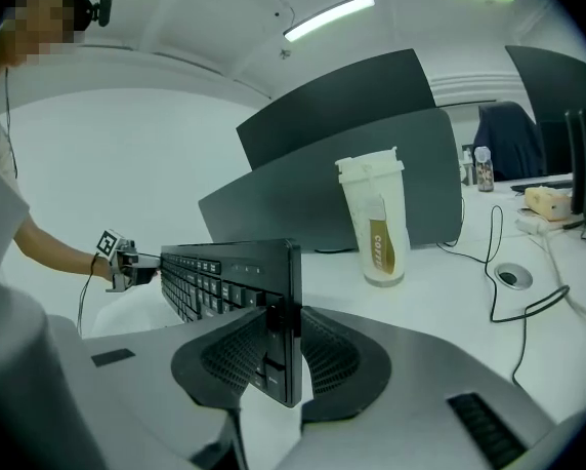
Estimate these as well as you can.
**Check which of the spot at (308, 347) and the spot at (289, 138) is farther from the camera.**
spot at (289, 138)

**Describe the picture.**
A gripper holds one end of a black keyboard above a white desk, with a pale lidded coffee cup, dark panels and cables behind it, and another gripper near the keyboard's far end.

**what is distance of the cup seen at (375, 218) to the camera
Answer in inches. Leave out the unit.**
6.7

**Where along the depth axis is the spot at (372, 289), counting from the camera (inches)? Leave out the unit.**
8.8

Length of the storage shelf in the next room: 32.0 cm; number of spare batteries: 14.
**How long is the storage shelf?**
The storage shelf is 32.0 cm long.

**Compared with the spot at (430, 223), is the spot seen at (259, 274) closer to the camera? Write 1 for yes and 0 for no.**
1

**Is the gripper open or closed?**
The gripper is closed around the end of a black keyboard.

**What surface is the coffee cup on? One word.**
Desk

